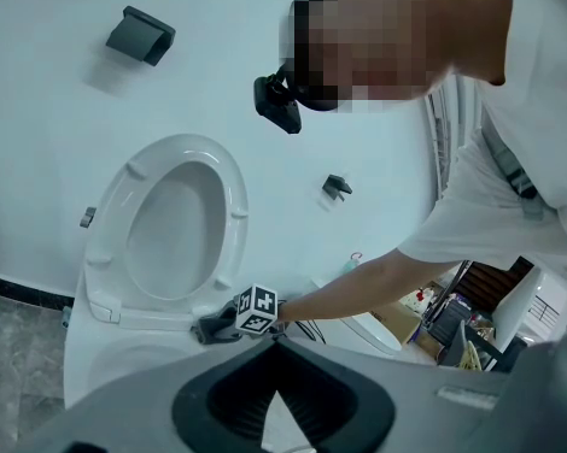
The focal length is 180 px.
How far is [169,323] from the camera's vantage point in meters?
0.34

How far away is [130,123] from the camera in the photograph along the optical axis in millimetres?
439

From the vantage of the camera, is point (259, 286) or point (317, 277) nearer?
point (259, 286)

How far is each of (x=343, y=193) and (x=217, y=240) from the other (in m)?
0.95

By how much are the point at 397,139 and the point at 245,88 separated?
1364mm

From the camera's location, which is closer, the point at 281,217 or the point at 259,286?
the point at 259,286

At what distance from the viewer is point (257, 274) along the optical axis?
103.5cm

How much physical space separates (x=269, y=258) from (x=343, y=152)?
771mm

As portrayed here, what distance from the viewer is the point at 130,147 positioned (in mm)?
466

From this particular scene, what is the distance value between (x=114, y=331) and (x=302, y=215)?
0.97m

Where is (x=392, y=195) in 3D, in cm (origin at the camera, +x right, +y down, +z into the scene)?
(107.2, -32.1, 167.8)

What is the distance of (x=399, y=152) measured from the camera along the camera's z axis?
1486 mm

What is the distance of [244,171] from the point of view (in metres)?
0.75

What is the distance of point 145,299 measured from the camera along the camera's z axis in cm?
31.0

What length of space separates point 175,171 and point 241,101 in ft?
1.52

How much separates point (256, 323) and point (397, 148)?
1.76m

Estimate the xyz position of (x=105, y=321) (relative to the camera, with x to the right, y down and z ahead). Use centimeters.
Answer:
(-37.0, 18.7, 24.7)

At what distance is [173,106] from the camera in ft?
1.64

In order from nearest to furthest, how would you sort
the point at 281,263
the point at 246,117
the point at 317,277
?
the point at 246,117 < the point at 281,263 < the point at 317,277

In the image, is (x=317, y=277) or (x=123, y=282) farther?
(x=317, y=277)

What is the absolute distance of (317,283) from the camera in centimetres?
114.6

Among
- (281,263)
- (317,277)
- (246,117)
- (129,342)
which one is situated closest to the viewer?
(129,342)

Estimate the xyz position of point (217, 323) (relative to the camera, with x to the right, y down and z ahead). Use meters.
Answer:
(-0.161, 0.238, 0.390)
